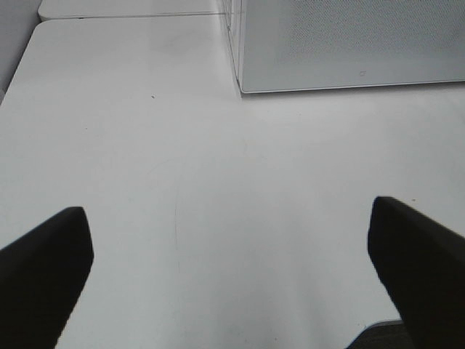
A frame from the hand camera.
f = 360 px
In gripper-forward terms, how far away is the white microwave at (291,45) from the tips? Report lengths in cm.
38.5 cm.
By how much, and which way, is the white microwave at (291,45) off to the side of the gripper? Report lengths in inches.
Right 3.3 in.
